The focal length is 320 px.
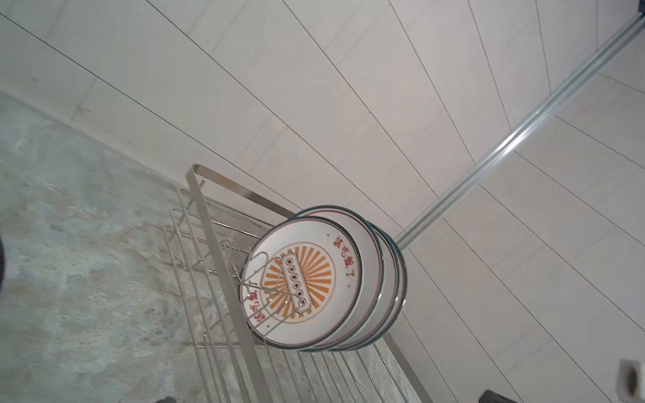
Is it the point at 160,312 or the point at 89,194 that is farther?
the point at 89,194

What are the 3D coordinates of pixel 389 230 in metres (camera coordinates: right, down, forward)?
(0.201, 0.089, 0.954)

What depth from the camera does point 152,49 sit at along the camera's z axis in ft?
1.59

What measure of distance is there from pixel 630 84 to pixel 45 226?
116.1 cm

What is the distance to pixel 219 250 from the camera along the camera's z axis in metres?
0.31

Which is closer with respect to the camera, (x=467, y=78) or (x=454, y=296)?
(x=467, y=78)

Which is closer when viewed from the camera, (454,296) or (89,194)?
(89,194)

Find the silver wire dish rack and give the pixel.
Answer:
[255,384]

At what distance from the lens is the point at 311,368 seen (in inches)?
18.54

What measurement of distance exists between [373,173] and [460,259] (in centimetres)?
33.9

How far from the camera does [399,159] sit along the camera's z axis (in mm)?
800

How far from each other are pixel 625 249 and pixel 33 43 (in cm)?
107.5

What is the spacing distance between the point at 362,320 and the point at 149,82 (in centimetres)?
45.4

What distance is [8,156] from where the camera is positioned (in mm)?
354

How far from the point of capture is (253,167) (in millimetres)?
659

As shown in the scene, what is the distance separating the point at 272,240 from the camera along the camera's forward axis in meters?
0.48

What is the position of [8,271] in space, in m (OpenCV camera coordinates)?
(-0.264, 0.056, 0.268)

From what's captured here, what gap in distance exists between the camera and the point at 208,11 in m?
0.49
